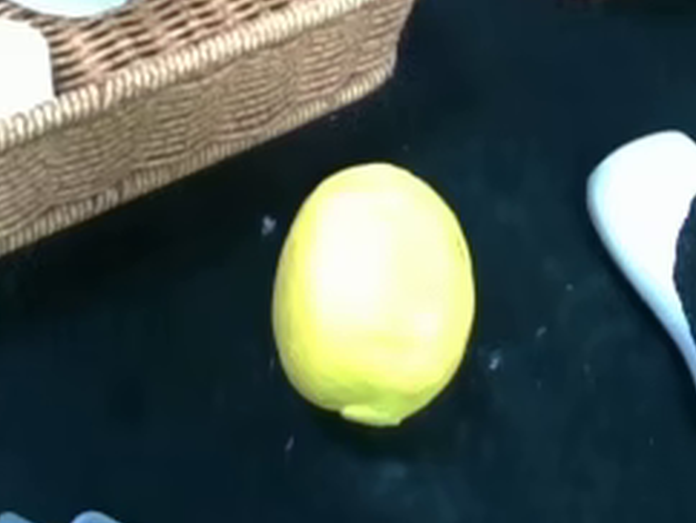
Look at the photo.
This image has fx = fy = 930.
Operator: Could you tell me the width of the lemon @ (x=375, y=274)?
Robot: I'd put it at 5.8 cm.
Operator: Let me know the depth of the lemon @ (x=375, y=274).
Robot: It's about 26.4 cm away.
